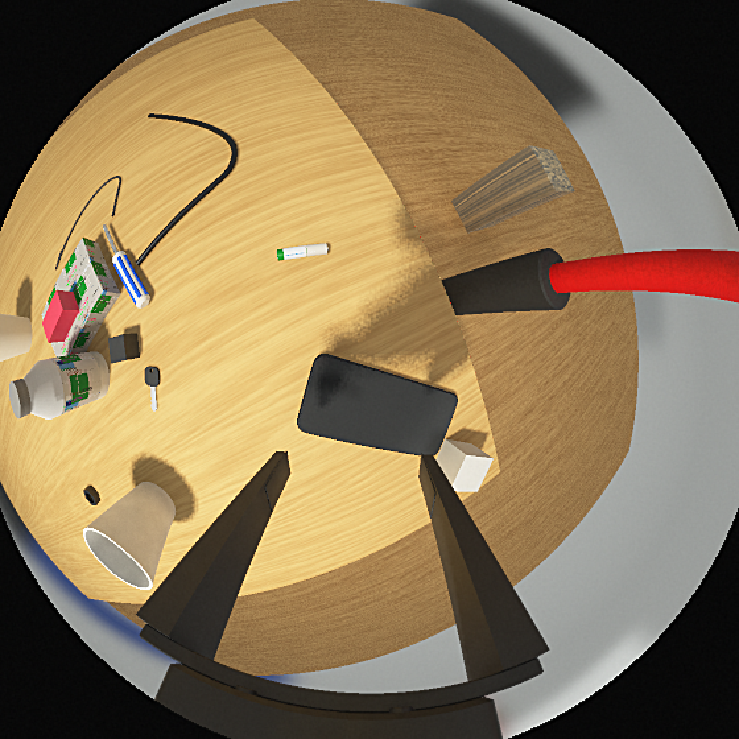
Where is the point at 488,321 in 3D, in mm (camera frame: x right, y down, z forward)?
(702, -283, 1308)

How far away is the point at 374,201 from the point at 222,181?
0.520 feet

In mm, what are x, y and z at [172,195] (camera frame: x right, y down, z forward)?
(-204, -180, 149)

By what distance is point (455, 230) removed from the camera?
1177 mm

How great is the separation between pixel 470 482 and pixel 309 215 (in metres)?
0.314

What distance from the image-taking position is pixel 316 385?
21.0 centimetres

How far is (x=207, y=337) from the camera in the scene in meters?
0.187

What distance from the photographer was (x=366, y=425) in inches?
8.94

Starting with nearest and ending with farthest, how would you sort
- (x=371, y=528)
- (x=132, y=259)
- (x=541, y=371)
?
(x=132, y=259)
(x=371, y=528)
(x=541, y=371)

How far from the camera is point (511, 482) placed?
63.05 inches

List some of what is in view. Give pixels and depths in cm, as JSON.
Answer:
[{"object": "screwdriver", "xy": [128, 275], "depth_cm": 13.9}, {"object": "battery", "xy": [302, 251], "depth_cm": 18.8}, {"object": "cup", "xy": [151, 520], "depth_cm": 14.0}, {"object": "phone", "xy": [374, 408], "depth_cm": 22.7}, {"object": "key", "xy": [152, 383], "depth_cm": 17.3}, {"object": "block", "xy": [463, 465], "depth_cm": 22.3}]

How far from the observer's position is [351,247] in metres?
0.207

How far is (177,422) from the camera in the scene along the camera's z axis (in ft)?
0.615

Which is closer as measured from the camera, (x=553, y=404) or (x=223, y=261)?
(x=223, y=261)

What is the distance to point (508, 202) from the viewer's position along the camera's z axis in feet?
2.690

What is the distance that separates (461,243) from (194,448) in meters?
1.453

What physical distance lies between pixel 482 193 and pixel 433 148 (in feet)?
1.816

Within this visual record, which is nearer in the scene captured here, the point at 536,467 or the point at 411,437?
the point at 411,437
